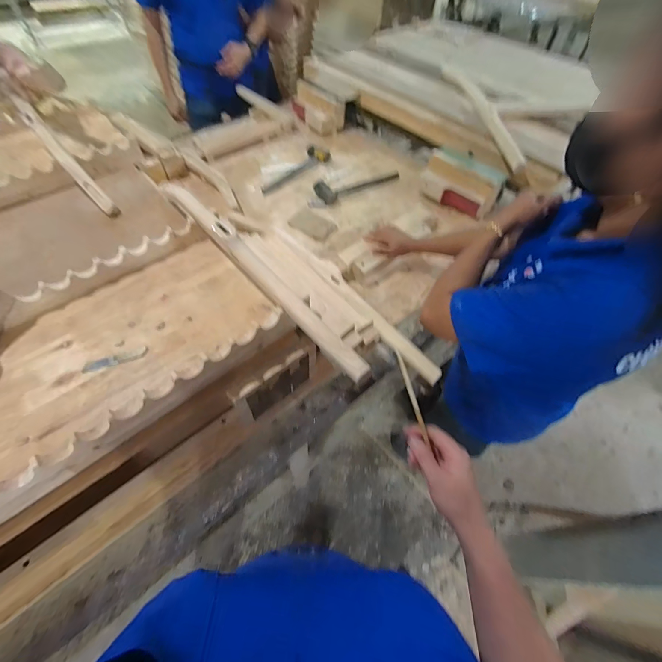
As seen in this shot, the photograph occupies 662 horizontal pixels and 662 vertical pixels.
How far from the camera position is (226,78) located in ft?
5.072

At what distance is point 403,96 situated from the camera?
134.0 cm

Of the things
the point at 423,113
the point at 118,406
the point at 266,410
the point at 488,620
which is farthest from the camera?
the point at 423,113

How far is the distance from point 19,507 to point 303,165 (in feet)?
4.104

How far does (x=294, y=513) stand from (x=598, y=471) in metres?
1.289

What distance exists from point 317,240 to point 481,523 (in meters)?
0.866

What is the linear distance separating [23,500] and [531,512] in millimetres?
1553

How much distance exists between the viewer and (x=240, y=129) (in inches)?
54.90

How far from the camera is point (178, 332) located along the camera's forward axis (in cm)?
62.1

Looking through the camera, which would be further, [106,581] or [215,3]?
[215,3]

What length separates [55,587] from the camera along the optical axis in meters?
0.530

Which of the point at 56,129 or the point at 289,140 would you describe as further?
the point at 289,140

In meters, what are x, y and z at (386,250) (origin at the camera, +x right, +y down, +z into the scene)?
(0.154, -0.225, 0.927)

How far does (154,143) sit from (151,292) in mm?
775

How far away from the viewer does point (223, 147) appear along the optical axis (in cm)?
131.6

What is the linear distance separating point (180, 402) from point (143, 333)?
0.543 ft

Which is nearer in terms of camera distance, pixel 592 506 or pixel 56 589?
pixel 56 589

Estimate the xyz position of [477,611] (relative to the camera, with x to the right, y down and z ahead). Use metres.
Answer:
(0.162, 0.311, 0.368)

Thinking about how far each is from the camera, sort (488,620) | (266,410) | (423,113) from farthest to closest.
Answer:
1. (423,113)
2. (266,410)
3. (488,620)

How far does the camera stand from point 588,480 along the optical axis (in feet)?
4.536

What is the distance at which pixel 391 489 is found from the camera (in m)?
1.349

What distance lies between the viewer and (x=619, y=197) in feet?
1.523

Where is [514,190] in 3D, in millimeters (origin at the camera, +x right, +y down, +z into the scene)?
(560, -429, 1015)
